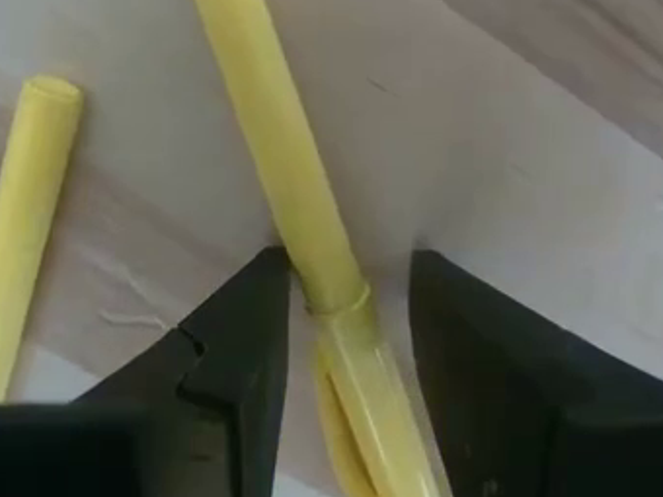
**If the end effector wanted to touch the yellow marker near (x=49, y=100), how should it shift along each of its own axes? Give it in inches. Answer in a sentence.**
The displacement from the fingertips to the yellow marker near (x=49, y=100) in the end-effector frame is 1.9 inches to the left, 1.2 inches up and 0.1 inches back.

